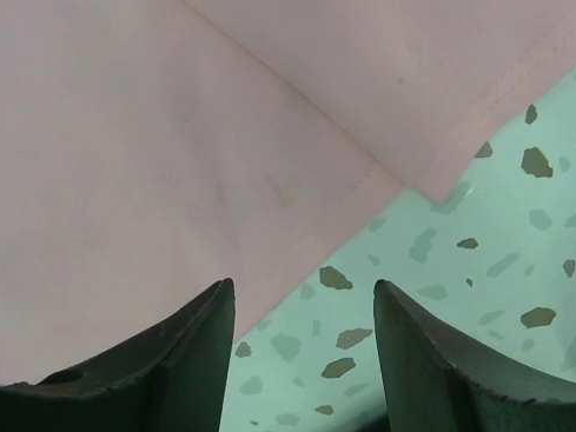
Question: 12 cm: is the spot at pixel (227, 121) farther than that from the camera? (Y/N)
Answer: Y.

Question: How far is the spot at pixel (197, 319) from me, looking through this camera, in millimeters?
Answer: About 106 mm.

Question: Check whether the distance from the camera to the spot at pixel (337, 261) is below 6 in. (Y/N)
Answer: N.

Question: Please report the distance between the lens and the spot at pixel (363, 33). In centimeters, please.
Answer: About 17.9 cm.

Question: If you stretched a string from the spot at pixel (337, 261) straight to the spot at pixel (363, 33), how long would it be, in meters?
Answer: About 0.104 m.

